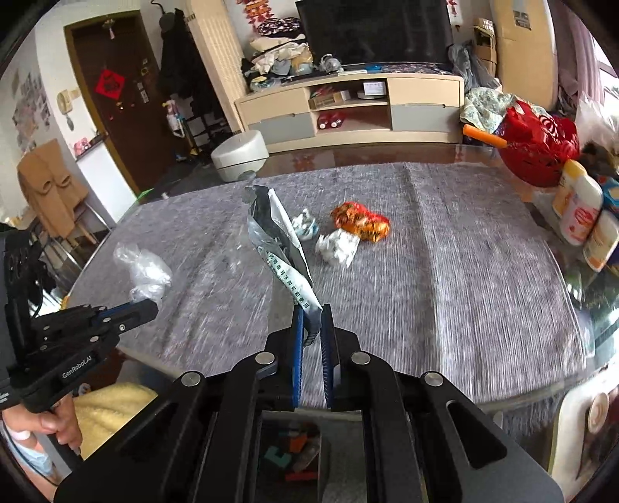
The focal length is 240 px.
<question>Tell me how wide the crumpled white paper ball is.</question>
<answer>About 4.5 centimeters</answer>
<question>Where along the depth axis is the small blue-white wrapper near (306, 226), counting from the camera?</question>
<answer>About 31.1 centimeters</answer>
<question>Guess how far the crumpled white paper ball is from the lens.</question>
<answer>About 25.7 centimeters</answer>
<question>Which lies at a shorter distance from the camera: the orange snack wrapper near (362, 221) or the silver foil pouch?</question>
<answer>The silver foil pouch</answer>
